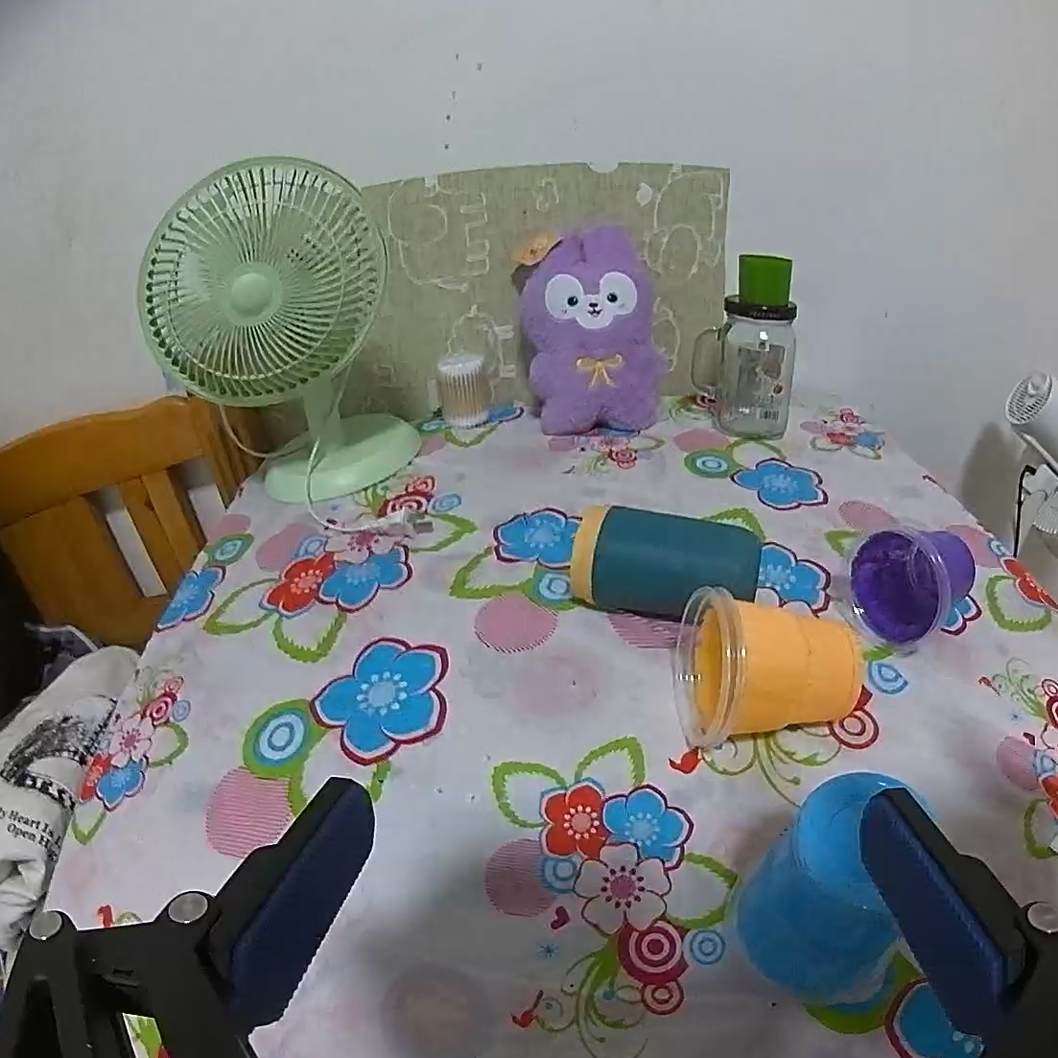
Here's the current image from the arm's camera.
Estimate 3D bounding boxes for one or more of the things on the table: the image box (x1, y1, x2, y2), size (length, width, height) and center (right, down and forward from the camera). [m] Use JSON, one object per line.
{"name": "orange plastic cup", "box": [674, 587, 863, 747], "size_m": [0.096, 0.082, 0.073], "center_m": [0.114, 0.057, 0.277]}

